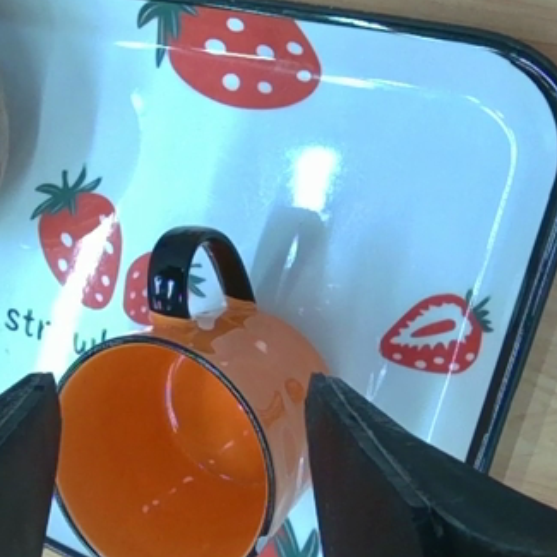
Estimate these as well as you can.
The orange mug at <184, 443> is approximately 8 centimeters in width.
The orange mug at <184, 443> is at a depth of 33 centimeters.
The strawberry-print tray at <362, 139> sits 28 centimeters from the camera.
